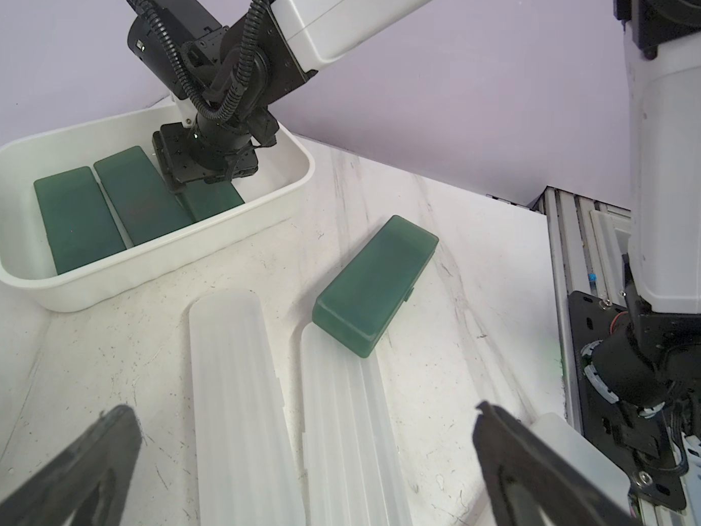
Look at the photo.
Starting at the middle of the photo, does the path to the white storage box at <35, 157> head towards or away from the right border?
away from
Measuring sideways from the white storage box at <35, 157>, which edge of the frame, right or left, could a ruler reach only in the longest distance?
right
